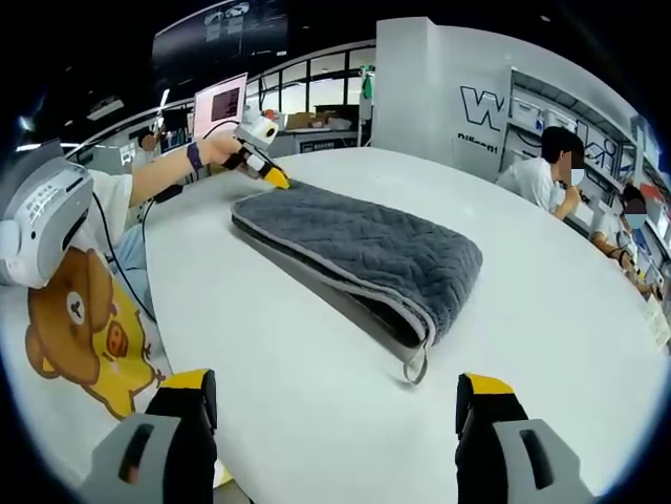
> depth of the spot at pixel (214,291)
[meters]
0.231
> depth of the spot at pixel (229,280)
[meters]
0.246
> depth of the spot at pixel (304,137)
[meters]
2.004
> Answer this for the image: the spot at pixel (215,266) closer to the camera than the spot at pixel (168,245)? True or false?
true
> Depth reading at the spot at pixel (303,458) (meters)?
0.110
